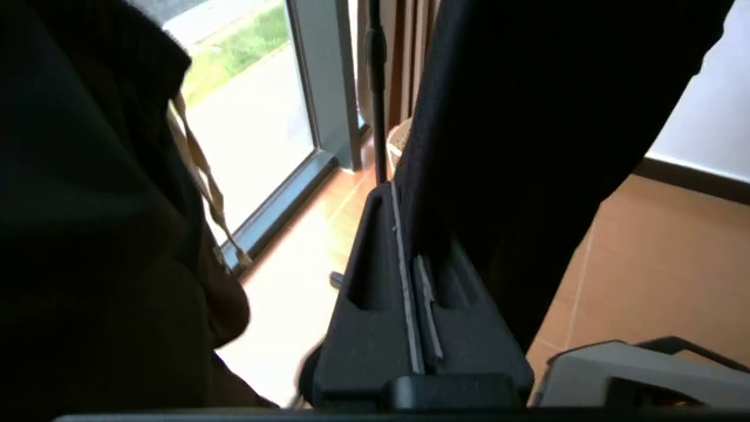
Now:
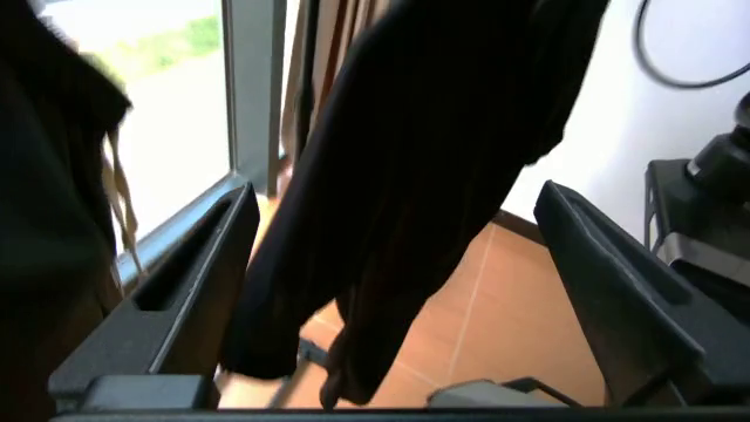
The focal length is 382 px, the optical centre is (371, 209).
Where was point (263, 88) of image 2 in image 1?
[333, 60]
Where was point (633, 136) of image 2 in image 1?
out of view
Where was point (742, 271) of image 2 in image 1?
out of view
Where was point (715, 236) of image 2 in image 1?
out of view
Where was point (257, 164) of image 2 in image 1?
[339, 138]
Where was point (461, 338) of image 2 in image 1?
[580, 297]
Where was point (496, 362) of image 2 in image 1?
[626, 321]
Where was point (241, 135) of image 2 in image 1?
[320, 113]
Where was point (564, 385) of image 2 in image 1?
[721, 344]
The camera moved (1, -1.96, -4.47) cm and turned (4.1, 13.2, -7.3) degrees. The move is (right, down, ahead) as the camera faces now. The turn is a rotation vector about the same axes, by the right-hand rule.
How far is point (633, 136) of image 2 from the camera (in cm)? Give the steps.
In image 1: out of view, so can't triangulate
Depth by eye ≈ 121.6 cm
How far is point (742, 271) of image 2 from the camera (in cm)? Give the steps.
In image 1: out of view, so can't triangulate
Depth by eye ≈ 44.6 cm
